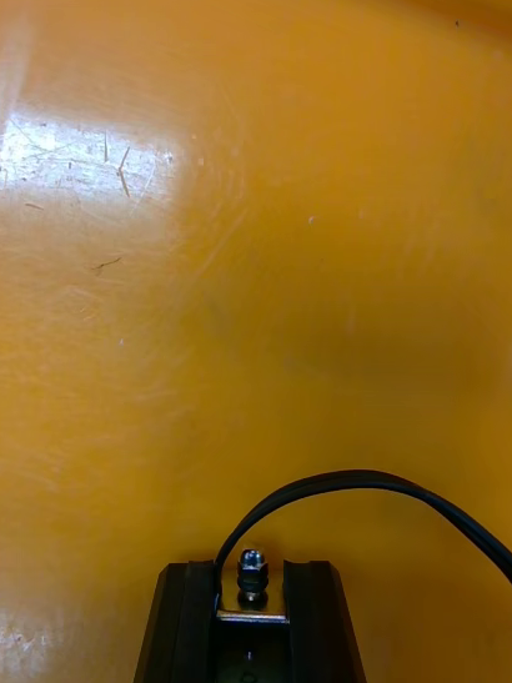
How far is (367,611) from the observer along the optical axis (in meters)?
0.11

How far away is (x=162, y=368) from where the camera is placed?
0.10 meters

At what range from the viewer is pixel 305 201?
0.324 ft

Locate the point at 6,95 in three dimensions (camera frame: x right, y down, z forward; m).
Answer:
(-0.046, -0.046, 0.090)

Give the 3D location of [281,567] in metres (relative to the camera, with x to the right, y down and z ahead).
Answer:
(0.006, 0.049, 0.106)

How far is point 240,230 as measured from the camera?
98 millimetres

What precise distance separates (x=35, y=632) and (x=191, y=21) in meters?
0.13

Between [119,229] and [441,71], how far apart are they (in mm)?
72

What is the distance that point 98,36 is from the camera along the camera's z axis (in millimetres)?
91

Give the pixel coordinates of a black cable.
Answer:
[370, 480]

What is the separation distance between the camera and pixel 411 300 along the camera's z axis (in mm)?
104

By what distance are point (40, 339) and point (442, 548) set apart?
99mm

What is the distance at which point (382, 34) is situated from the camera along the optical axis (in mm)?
97

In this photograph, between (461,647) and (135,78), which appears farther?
(461,647)

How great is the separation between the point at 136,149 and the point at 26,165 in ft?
0.07

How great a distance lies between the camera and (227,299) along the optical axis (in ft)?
0.33
